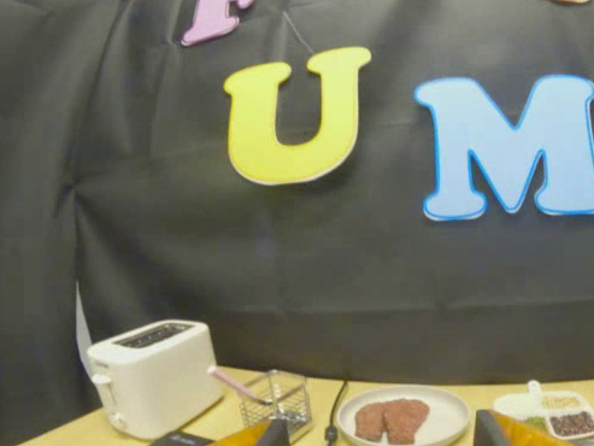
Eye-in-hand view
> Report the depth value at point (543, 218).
Estimated at 0.593 m.
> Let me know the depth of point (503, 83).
I'd estimate 0.656 m.
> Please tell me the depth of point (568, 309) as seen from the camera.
Approximately 0.554 m.
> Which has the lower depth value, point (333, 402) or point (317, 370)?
The closer one is point (333, 402).
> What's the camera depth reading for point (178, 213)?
Around 0.933 m.
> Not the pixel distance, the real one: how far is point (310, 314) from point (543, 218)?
Just about 0.512 m.
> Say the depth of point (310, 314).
Its depth is about 0.778 m.
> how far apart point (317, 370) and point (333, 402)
I'd say 0.118 m.
